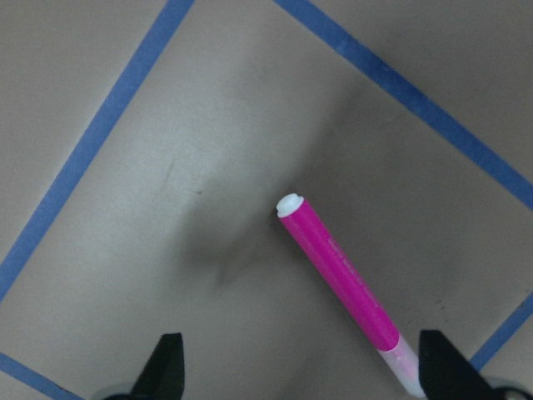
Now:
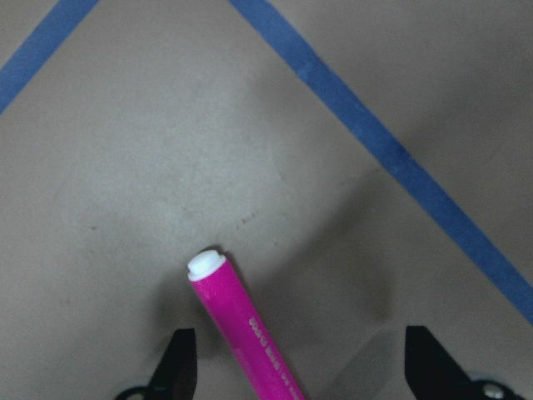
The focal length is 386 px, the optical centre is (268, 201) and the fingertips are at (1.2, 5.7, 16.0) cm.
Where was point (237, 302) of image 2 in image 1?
[317, 229]
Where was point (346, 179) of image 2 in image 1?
[383, 123]
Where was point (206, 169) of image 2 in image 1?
[279, 134]
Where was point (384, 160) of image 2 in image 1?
[409, 104]
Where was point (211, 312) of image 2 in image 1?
[298, 240]
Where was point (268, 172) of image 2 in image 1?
[325, 129]
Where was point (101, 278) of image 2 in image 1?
[209, 229]
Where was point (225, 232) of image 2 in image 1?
[299, 179]
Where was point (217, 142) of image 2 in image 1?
[285, 111]
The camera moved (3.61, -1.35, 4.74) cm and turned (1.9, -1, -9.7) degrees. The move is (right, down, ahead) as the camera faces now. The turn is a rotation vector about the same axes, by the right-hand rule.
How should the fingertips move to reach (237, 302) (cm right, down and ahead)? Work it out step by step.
In image 1: (317, 229)
Lens distortion: small
Corrected for the turn = (317, 229) rotated by (-1.9, 1, 9.7) degrees = (317, 250)
Parallax in x = 317 - 237 = 80 px
Pixels from centre = 317 - 268 = 49 px
Depth = (focal length × move right - pixels from centre × move ahead) / parallax = (386 × 3.61 - 49 × 4.74) / 80 = (1393.46 - 232.26) / 80 = 1161.2 / 80 = 14.5 cm
Right of the camera = (x - centre x) × depth / focal length = (237 - 268) × 14.5 / 386 = -1.2 cm
Down from the camera = (y - centre y) × depth / focal length = (302 - 201) × 14.5 / 386 = 3.8 cm
From the fingertips = (right, down, depth) - fingertips = (-1.2, 3.8, 14.5) - (1.2, 5.7, 16.0) = (-2.4, -1.9, -1.5) cm
If I closed now, would that point be between the fingertips? no
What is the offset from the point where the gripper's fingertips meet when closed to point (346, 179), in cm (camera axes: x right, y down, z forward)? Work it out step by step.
In image 1: (383, 123)
Lens distortion: small
Corrected for the turn = (383, 123) rotated by (-1.9, 1, 9.7) degrees = (400, 157)
Parallax in x = 400 - 346 = 54 px
Pixels from centre = 400 - 268 = 132 px
Depth = (focal length × move right - pixels from centre × move ahead) / parallax = (386 × 3.61 - 132 × 4.74) / 54 = (1393.46 - 625.68) / 54 = 767.78 / 54 = 14.2 cm
Right of the camera = (x - centre x) × depth / focal length = (346 - 268) × 14.2 / 386 = 2.9 cm
Down from the camera = (y - centre y) × depth / focal length = (179 - 201) × 14.2 / 386 = -0.8 cm
From the fingertips = (right, down, depth) - fingertips = (2.9, -0.8, 14.2) - (1.2, 5.7, 16.0) = (1.7, -6.5, -1.8) cm
If I closed now, would that point be between the fingertips? no
